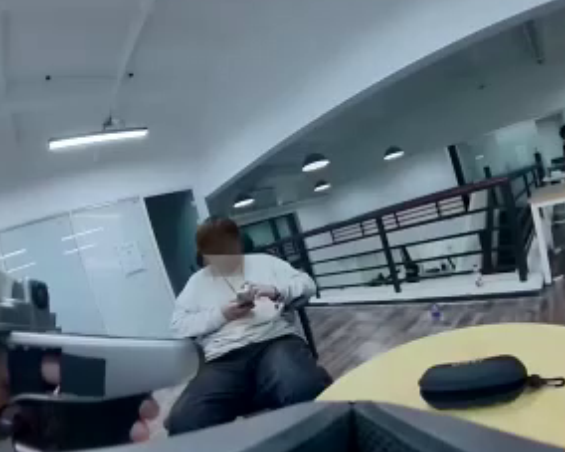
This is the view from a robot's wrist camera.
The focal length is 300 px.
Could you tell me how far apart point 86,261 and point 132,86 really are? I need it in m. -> 2.44 m.
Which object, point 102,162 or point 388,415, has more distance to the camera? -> Point 102,162.
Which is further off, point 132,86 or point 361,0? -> Point 132,86.
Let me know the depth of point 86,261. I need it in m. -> 4.04 m.
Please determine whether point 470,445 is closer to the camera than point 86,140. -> Yes.
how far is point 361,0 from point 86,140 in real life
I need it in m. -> 3.46 m.
